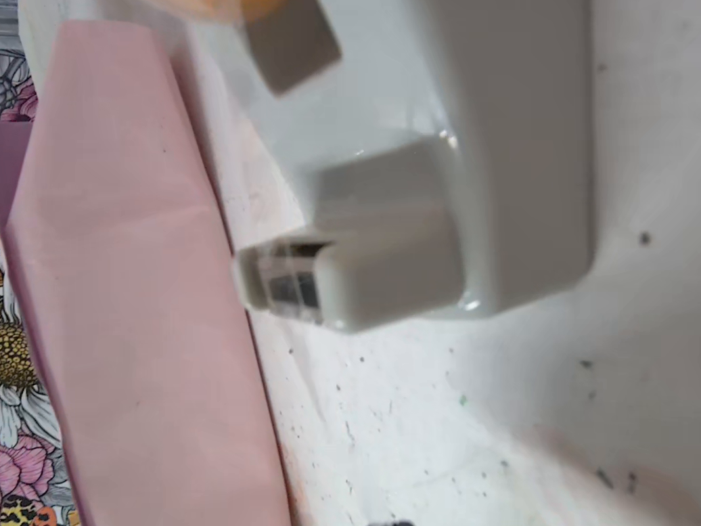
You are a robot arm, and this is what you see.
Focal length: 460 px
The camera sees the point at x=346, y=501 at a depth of 178mm.
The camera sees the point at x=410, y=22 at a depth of 52mm.
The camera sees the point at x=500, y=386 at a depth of 97mm.
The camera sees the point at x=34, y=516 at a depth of 772mm.
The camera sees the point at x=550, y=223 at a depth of 65mm.
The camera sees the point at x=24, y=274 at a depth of 169mm.
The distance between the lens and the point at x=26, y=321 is 171mm.
